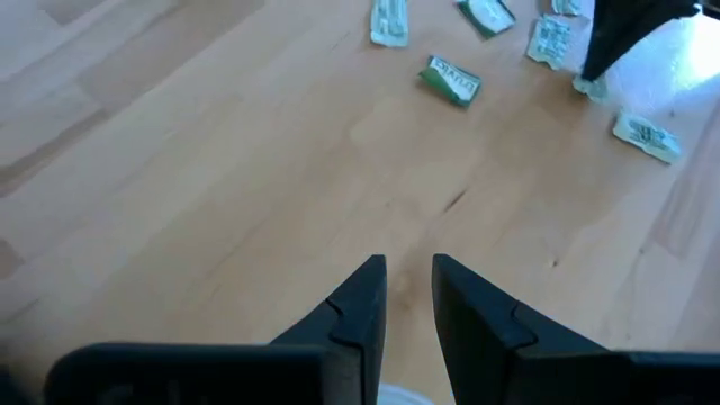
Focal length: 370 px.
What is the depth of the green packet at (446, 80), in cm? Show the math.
Actual span ≈ 5.1 cm
Edge pixels: (424, 69), (476, 95)
Apparent span = √((476 - 424)² + (95 - 69)²) = 58 px
Distance = focal length · actual span / apparent span = 370 · 5.1 / 58 = 32.5 cm
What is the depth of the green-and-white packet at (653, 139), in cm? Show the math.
Actual span ≈ 6.3 cm
Edge pixels: (617, 120), (679, 154)
Apparent span = √((679 - 617)² + (154 - 120)²) = 71 px
Distance = focal length · actual span / apparent span = 370 · 6.3 / 71 = 32.8 cm
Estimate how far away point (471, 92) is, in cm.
31.5
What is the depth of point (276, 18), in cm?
31.6
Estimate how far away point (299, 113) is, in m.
0.289
